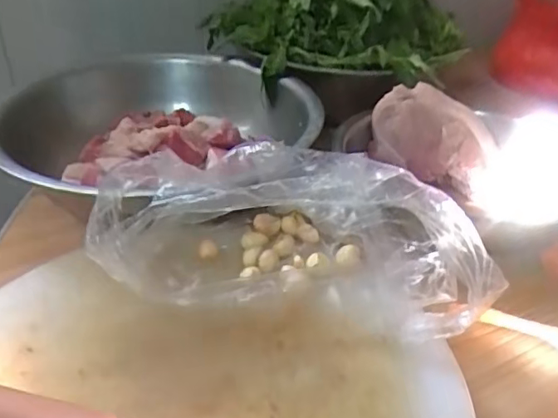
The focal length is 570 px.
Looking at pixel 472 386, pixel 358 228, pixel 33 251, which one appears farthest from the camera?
pixel 33 251

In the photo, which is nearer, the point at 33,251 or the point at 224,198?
the point at 224,198

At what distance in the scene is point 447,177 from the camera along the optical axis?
2.298ft

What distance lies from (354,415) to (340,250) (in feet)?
0.543

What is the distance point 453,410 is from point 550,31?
72.6cm

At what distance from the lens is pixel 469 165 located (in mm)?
697

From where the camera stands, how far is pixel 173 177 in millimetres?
490

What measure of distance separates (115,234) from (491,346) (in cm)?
34.1

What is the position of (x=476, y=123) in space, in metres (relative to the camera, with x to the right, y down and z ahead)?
(0.254, -0.110, 0.728)

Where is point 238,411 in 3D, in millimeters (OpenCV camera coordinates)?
(-29, 148, 410)

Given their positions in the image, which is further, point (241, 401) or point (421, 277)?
point (421, 277)

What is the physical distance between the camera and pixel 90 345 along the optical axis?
1.497 ft

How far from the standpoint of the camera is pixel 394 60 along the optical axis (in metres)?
0.725

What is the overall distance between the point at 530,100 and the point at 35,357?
0.894 m

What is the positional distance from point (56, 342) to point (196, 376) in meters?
0.117

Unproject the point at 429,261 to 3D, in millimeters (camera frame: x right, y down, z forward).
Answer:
(131, 46, 489)

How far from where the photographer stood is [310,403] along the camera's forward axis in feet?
1.387

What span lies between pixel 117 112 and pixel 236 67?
6.89 inches

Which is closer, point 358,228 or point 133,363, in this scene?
point 133,363

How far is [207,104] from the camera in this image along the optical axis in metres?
0.808

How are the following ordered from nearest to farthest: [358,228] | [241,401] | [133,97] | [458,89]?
[241,401]
[358,228]
[133,97]
[458,89]

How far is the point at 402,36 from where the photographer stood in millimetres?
771

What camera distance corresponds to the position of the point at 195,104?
0.810m
